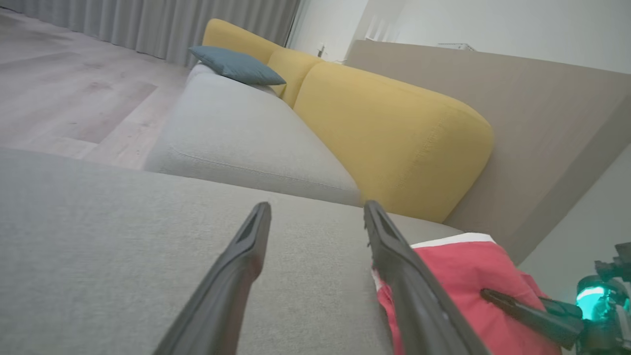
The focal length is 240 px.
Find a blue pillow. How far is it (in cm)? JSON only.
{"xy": [235, 65], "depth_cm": 143.8}
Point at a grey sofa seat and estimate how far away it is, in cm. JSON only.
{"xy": [235, 141], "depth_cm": 59.7}
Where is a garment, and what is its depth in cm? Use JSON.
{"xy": [470, 264], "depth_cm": 26.1}
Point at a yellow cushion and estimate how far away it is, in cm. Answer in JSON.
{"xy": [406, 137], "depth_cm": 68.4}
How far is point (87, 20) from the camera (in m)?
2.52
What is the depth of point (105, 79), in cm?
160.2
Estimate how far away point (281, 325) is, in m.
0.21
